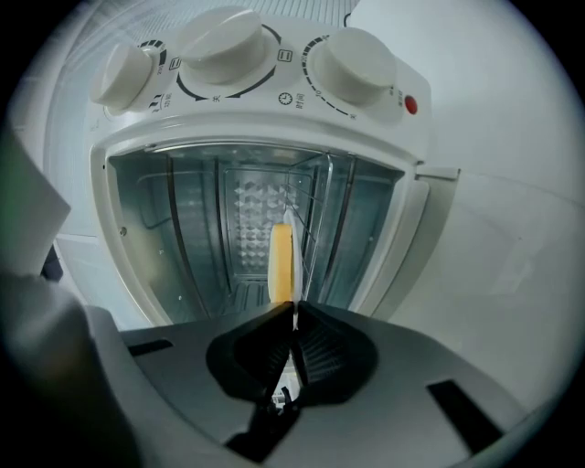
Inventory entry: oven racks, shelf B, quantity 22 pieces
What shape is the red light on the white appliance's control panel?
Round
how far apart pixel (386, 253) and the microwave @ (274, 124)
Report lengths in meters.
0.126 metres.
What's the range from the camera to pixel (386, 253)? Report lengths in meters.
0.108 metres.
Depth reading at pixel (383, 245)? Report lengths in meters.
0.109 metres.
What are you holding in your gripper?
A thin yellow and white object
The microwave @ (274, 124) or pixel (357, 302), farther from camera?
Pixel (357, 302).
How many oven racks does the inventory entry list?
The entry lists 22 pieces.
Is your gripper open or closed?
Closed, or nearly so
